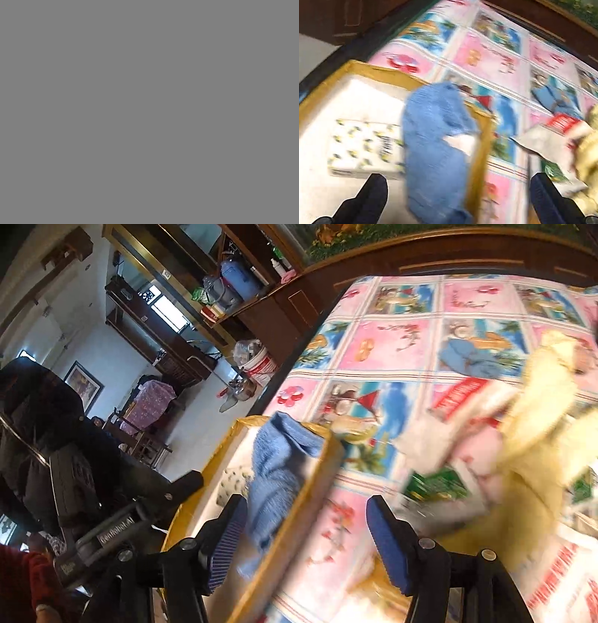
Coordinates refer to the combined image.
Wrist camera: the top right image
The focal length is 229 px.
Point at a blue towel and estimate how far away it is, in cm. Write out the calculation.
Pixel: (438, 153)
Edge pixels: (404, 177), (468, 174)
Size in the image = √((468 − 404)² + (177 − 174)²) = 64 px
Real size ≈ 5.7 cm
Depth = focal length × real size / size in the image = 229 × 5.7 / 64 = 20.4 cm
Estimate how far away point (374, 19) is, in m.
1.396
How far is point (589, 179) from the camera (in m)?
0.265
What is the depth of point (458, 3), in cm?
51.4
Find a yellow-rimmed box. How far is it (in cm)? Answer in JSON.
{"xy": [477, 169], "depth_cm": 21.9}
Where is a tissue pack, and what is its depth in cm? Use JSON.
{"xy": [366, 149], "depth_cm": 19.7}
